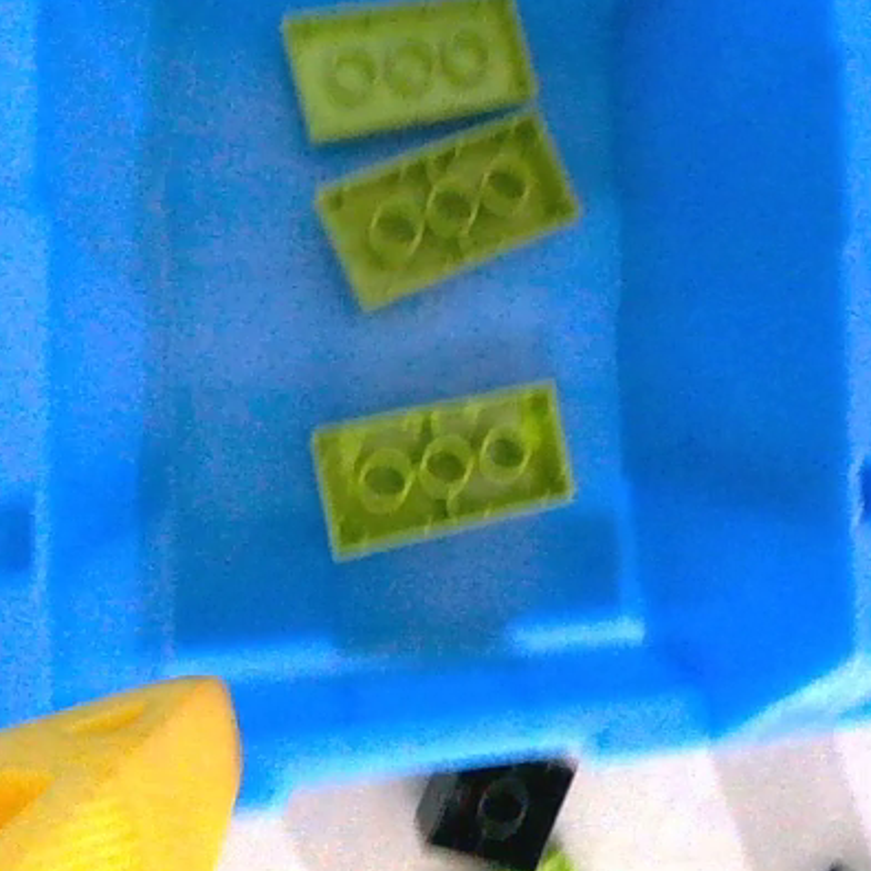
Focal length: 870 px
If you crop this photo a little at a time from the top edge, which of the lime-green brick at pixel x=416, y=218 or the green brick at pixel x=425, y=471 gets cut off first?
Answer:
the lime-green brick
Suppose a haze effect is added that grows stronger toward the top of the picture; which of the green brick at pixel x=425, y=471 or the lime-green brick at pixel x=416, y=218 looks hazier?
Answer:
the lime-green brick
